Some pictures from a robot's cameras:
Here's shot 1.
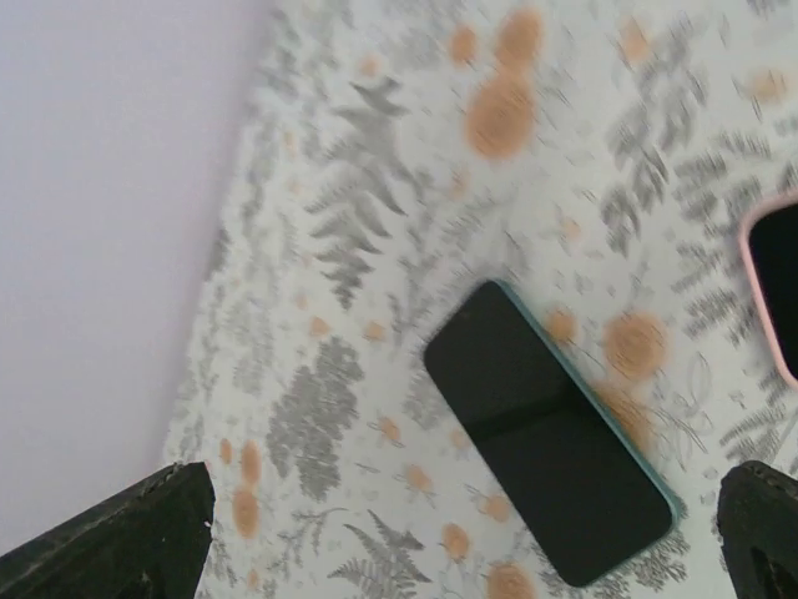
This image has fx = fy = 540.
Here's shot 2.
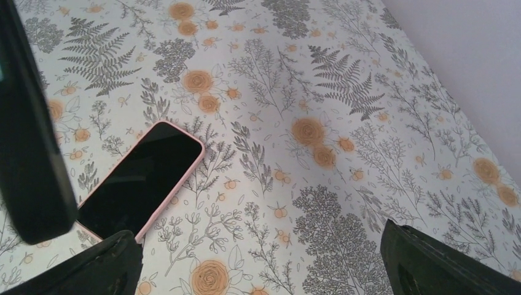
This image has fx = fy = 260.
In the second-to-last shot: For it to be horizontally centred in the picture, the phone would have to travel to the left.
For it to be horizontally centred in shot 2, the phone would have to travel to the right.
